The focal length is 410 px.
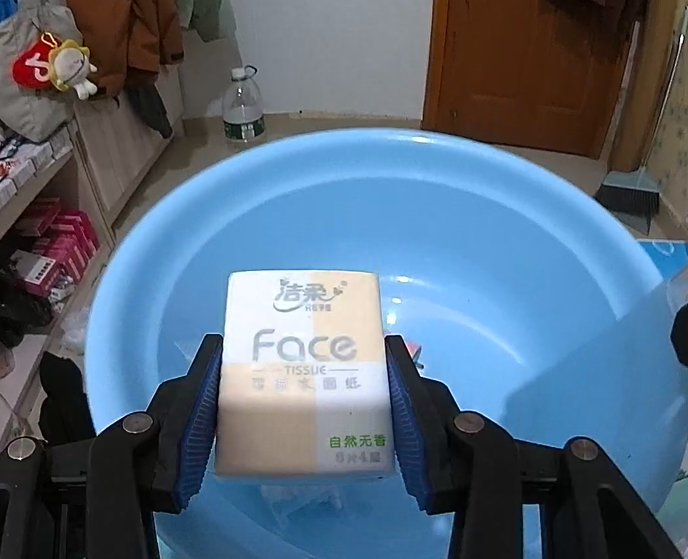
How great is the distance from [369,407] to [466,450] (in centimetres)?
3.2

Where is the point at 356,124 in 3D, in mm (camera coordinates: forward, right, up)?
(1528, 56, 614)

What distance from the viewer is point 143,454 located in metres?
0.068

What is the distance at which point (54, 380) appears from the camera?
709mm

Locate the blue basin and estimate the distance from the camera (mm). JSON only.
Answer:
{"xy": [436, 217], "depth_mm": 249}

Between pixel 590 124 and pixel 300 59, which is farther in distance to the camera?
pixel 590 124

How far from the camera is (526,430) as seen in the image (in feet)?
0.647

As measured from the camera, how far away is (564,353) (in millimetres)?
200

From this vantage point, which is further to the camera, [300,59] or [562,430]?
[300,59]

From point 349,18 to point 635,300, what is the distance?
1426 millimetres

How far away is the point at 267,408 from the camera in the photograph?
0.097m

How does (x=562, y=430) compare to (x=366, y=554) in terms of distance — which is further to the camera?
(x=562, y=430)

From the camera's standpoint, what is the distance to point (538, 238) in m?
0.217

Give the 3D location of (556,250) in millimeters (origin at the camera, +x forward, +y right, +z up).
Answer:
(209, 123, 14)

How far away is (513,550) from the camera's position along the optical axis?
4.9 centimetres

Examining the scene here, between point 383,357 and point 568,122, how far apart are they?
1.811 metres

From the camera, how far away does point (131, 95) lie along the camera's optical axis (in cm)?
98.7

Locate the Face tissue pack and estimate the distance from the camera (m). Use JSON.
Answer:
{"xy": [304, 375], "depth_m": 0.103}

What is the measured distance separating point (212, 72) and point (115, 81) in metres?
0.711
